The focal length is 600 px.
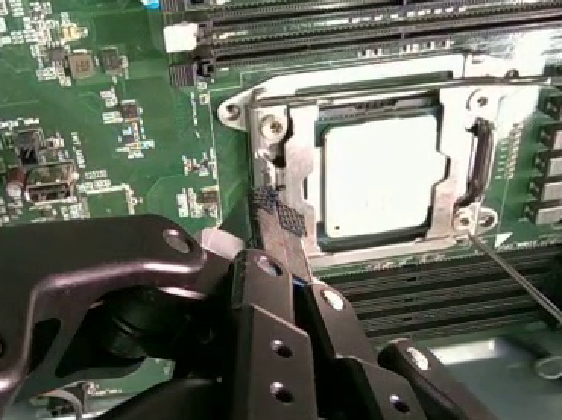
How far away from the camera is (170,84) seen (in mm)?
170

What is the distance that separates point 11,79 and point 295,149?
0.091 meters

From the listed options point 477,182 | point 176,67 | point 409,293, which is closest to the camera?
point 176,67

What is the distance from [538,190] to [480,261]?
0.117ft

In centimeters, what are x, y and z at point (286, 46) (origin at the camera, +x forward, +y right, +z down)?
(18.8, 0.1, -4.9)

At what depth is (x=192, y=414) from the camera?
83 millimetres

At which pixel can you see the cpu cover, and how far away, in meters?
(301,170), 0.205 meters

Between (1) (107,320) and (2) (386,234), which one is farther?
(2) (386,234)

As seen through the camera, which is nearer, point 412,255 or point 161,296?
point 161,296

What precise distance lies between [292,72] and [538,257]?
131 millimetres

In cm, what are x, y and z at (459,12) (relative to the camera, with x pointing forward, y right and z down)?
(19.6, 5.4, -6.0)

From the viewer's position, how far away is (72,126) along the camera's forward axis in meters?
0.188

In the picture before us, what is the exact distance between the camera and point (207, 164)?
0.205 meters

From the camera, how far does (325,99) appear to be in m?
0.197

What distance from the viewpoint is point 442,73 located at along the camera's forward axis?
0.673 feet

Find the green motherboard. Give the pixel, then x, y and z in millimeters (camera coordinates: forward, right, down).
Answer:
[41, 20], at (172, -69, -55)

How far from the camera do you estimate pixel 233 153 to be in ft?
0.670

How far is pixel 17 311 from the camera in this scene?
0.250 ft

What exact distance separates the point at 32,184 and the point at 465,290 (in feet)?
0.572
